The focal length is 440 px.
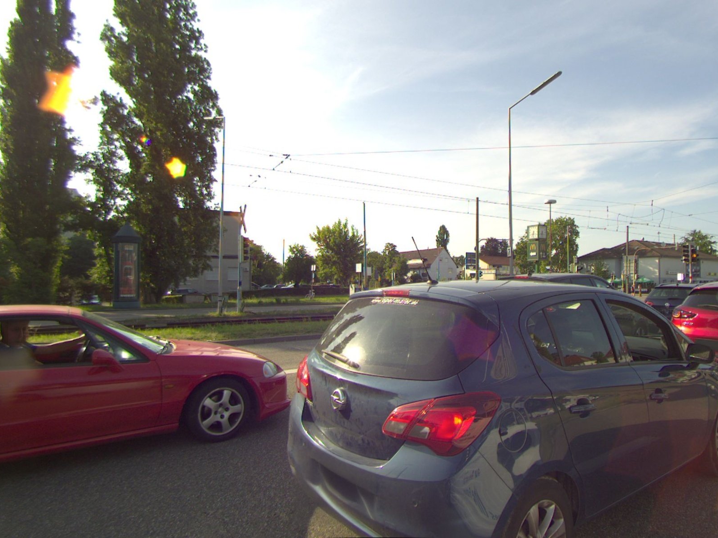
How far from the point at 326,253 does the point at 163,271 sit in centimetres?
2559

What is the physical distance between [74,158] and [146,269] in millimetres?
8938

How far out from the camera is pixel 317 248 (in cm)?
6334

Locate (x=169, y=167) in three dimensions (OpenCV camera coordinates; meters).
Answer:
(-14.69, -7.66, 35.37)

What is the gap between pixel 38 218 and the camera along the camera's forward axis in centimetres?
3522

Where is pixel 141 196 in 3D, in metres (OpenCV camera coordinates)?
(-15.50, -4.97, 32.56)

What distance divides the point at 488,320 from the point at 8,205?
43327 mm

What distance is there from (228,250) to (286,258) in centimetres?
1177

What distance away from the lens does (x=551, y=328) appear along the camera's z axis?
2181 millimetres

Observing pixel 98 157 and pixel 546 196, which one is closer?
pixel 98 157

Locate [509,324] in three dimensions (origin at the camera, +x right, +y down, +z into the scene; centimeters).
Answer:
(75, 27, 216)

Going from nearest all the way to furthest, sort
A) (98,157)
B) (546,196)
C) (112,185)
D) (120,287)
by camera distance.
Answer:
(120,287) → (98,157) → (112,185) → (546,196)

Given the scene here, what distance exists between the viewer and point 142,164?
1319 inches

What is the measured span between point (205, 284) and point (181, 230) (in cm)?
2610

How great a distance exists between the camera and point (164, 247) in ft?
116

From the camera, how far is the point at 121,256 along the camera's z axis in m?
28.3

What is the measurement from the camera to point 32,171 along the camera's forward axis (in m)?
35.1

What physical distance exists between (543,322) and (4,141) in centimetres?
4472

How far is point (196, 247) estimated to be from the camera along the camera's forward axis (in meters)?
37.6

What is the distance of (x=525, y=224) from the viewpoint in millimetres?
31846

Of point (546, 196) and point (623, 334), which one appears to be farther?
point (546, 196)

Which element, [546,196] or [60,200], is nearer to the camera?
[60,200]

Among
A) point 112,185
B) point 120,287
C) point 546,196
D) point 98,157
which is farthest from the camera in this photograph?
point 546,196
